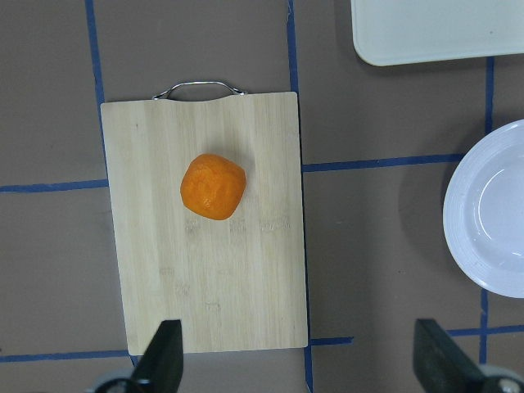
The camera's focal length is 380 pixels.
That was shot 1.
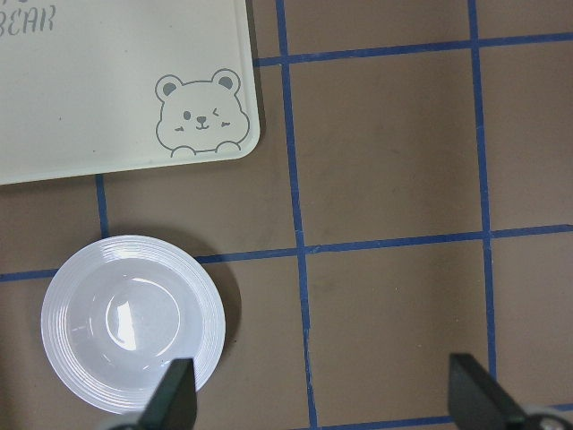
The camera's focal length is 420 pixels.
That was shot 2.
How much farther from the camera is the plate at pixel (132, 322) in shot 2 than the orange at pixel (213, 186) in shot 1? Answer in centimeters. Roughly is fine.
12 centimetres
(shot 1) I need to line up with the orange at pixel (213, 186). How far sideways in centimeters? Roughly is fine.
left: 7 centimetres
